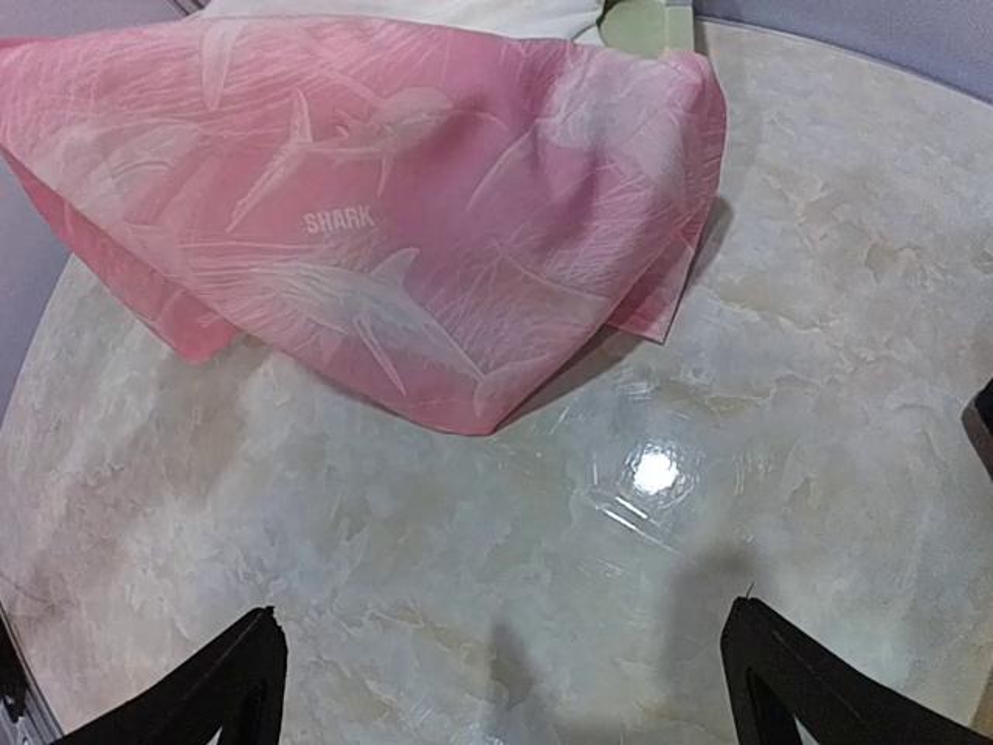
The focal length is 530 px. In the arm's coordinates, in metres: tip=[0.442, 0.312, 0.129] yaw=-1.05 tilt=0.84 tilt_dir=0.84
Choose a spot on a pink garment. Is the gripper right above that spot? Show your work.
Pink garment: at (419, 205)
Spot straight below the gripper: (601, 595)
Offset right in the image ≈ -0.032 m
Offset up in the image ≈ 0.121 m
Image right, in the arm's axes = (cos(yaw), sin(yaw)) = (cos(-1.05), sin(-1.05)) = (0.498, -0.867)
Image up, in the arm's axes = (-sin(yaw), cos(yaw)) = (0.867, 0.498)
Move = offset right × image right + offset up × image up = -0.032 × (0.498, -0.867) + 0.121 × (0.867, 0.498) = (0.089, 0.088) m
New position = tip + move = (0.442, 0.312) + (0.089, 0.088) = (0.531, 0.400) m
Distance to move = √(0.089² + 0.088²) = 0.125 m
Lined up (within 0.02 m)? 0.125 ≥ 0.02, so no
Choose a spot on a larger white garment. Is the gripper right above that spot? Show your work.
Larger white garment: at (522, 19)
Spot straight below the gripper: (601, 595)
Offset right in the image ≈ -0.011 m
Offset up in the image ≈ 0.326 m
Image right, in the arm's axes = (cos(yaw), sin(yaw)) = (cos(-1.05), sin(-1.05)) = (0.498, -0.867)
Image up, in the arm's axes = (-sin(yaw), cos(yaw)) = (0.867, 0.498)
Move = offset right × image right + offset up × image up = -0.011 × (0.498, -0.867) + 0.326 × (0.867, 0.498) = (0.277, 0.172) m
New position = tip + move = (0.442, 0.312) + (0.277, 0.172) = (0.719, 0.484) m
Distance to move = √(0.277² + 0.172²) = 0.326 m
Lined up (within 0.02 m)? 0.326 ≥ 0.02, so no
